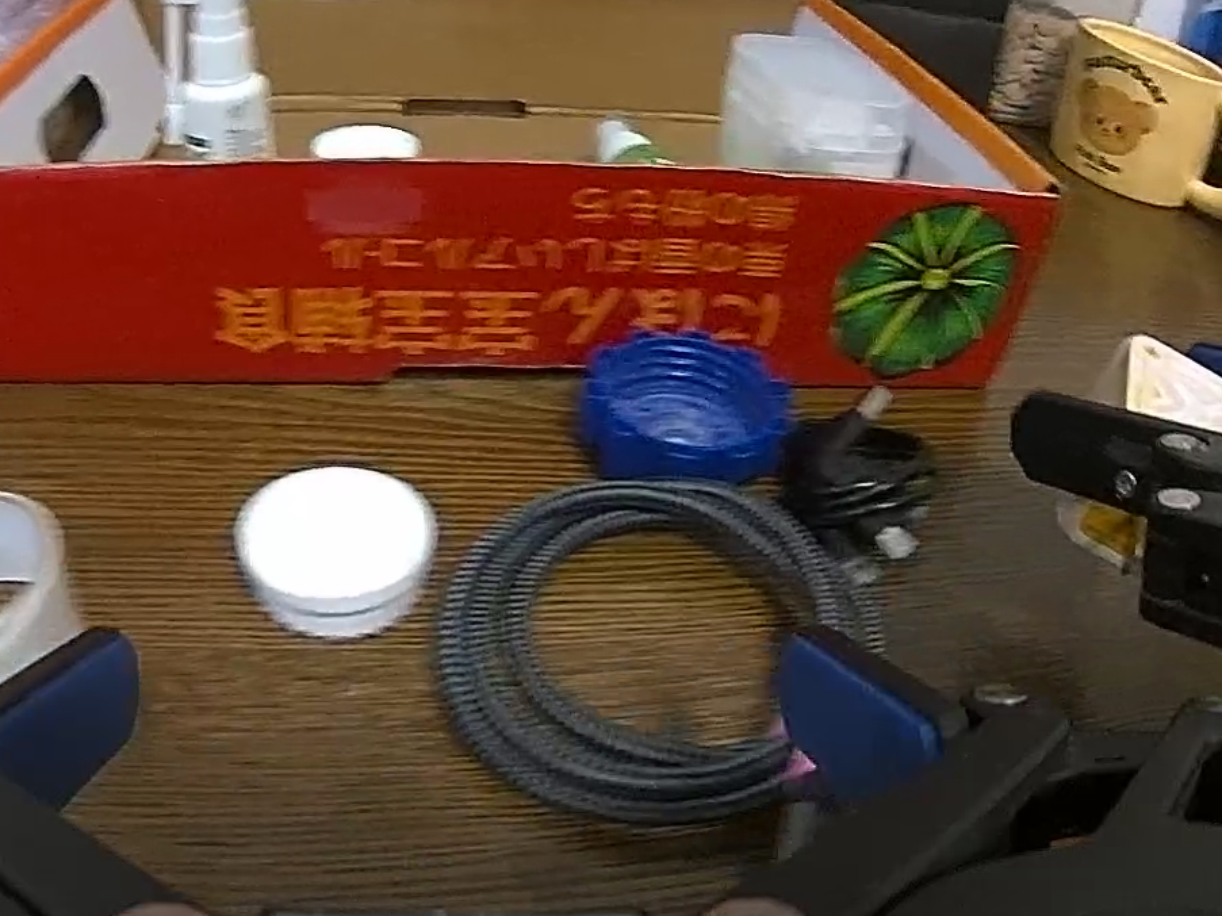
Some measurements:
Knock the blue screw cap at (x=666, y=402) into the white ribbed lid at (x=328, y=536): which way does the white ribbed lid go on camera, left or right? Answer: left
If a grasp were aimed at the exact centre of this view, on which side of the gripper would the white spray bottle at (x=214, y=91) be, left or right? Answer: left
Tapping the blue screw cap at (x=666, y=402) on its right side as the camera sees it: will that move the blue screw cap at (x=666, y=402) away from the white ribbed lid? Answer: no
